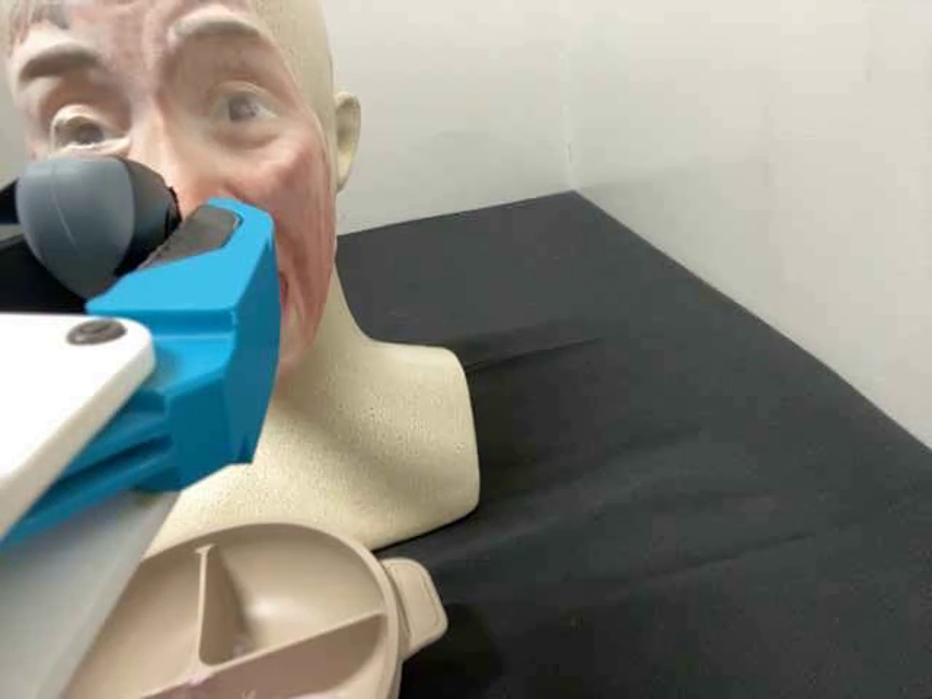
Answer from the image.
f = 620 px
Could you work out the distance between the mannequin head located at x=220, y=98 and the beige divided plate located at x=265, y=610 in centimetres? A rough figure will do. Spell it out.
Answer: Twenty-five centimetres
